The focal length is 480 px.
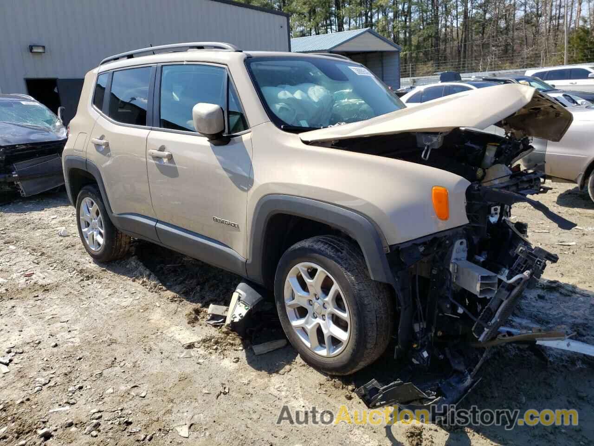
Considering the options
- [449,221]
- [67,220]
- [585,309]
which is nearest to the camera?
[449,221]

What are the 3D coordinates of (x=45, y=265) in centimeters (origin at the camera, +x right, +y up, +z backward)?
(-271, -46, -520)

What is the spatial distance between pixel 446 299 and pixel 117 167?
9.84 ft

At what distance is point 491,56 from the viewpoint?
41.9 metres

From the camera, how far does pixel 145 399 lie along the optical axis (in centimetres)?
289

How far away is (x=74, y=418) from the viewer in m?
2.75

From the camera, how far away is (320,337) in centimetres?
300

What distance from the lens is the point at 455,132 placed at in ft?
10.3

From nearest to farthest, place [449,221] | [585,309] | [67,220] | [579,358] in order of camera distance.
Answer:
[449,221] → [579,358] → [585,309] → [67,220]

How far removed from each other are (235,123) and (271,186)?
0.63 metres

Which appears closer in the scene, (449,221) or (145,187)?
(449,221)

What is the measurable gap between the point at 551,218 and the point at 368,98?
1725 mm

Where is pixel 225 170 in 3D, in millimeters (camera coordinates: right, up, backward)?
(-476, 352, -3223)

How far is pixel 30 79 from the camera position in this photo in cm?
1474

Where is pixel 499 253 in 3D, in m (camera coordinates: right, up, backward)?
(1.23, -0.19, -2.94)

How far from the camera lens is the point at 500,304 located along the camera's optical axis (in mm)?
2502

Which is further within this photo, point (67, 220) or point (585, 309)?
point (67, 220)

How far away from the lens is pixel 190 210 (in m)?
3.57

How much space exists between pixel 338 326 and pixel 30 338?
7.94 ft

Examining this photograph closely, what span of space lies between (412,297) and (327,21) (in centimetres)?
5392

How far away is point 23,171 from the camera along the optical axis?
8.16 metres

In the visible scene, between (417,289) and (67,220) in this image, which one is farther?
(67,220)

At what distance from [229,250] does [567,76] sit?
19161mm
